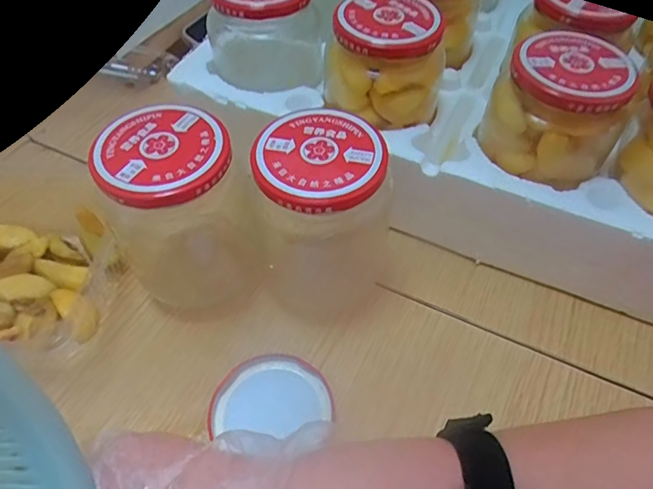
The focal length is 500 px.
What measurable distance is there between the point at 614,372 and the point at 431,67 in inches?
9.11

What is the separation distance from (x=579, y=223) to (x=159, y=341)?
0.276m

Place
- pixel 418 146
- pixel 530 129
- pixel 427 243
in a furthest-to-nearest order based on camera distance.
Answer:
1. pixel 427 243
2. pixel 418 146
3. pixel 530 129

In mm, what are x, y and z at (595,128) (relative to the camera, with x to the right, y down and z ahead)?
(158, -68, 288)

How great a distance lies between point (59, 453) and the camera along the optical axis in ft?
0.646

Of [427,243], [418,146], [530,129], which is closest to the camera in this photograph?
[530,129]

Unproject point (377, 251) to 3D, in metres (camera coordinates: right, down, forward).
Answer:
(0.038, 0.005, 0.362)

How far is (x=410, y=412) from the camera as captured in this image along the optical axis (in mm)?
302

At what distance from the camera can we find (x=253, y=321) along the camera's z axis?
32.9cm

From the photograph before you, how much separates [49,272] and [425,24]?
0.299 m

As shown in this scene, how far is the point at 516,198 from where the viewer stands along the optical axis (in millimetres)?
307

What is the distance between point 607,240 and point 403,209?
0.133m

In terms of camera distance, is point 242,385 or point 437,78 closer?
point 242,385

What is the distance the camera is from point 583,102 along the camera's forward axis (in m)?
0.271

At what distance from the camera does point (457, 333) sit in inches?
13.05

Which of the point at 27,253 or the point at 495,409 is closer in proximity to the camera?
the point at 495,409

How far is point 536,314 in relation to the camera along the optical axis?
339mm

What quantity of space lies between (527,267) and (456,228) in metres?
0.057

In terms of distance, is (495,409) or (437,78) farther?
(437,78)

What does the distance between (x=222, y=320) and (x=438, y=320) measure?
14.5cm

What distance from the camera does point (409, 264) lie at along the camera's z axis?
1.181 feet

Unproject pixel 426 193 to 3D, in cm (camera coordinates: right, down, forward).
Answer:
(6.9, -3.5, 33.9)

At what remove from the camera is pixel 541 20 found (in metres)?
0.333
